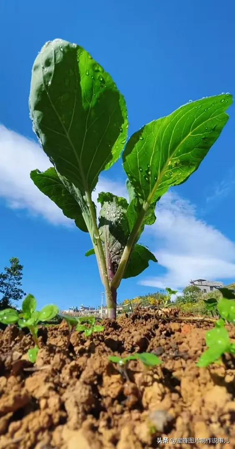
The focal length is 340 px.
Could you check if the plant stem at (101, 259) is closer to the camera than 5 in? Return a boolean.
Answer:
False
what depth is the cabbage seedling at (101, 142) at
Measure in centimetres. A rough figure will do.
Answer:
Approximately 25 cm
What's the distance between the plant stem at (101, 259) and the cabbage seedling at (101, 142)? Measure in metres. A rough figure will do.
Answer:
Approximately 0.09 m
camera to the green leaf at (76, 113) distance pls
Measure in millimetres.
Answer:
Approximately 234 mm
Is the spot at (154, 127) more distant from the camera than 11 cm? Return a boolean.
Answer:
True
